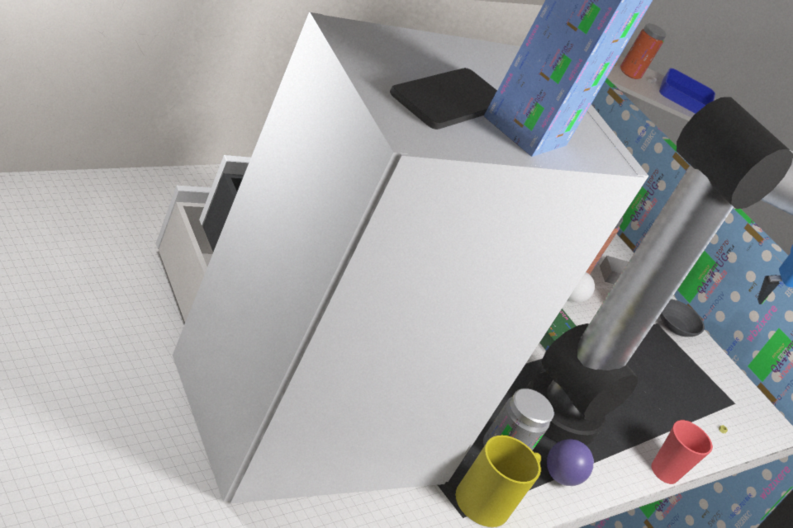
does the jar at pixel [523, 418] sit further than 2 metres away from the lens no
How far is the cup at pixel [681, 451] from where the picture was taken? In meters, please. 1.74
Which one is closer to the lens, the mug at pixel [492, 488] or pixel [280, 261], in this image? pixel [280, 261]
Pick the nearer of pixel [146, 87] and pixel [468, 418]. pixel [468, 418]
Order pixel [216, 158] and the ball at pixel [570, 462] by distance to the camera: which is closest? ball at pixel [570, 462]
